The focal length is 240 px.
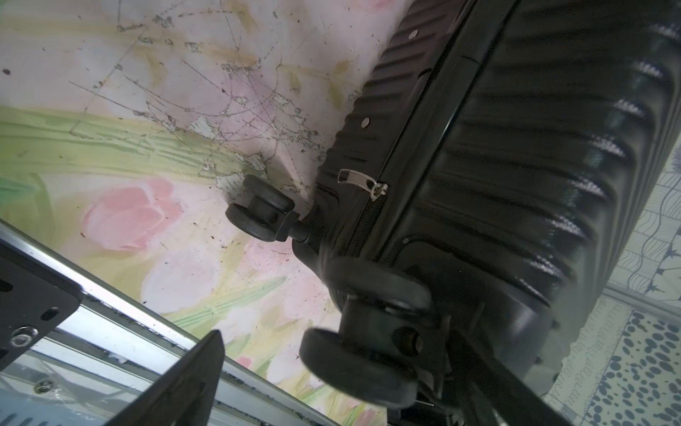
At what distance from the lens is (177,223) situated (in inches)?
8.34

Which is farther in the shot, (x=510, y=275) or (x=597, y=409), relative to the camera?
(x=597, y=409)

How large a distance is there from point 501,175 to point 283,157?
191 mm

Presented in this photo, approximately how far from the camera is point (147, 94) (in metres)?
0.180

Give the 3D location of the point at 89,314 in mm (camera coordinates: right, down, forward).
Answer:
(-200, 82, 194)

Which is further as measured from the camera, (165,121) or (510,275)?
(165,121)

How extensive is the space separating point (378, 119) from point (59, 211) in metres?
0.254

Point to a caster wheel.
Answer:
(353,365)

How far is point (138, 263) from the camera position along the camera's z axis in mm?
203

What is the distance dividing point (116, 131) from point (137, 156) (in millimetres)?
20

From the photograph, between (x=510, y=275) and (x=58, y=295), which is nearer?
(x=510, y=275)

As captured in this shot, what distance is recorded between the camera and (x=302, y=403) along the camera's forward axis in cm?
36.4

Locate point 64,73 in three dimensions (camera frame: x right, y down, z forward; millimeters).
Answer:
(-177, -82, 155)

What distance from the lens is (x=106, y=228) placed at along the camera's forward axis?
0.611 ft

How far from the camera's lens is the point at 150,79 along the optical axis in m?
0.178

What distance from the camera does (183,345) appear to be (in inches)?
9.57

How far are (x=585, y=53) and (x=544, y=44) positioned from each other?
2.2 centimetres

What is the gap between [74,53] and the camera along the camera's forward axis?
15.5cm
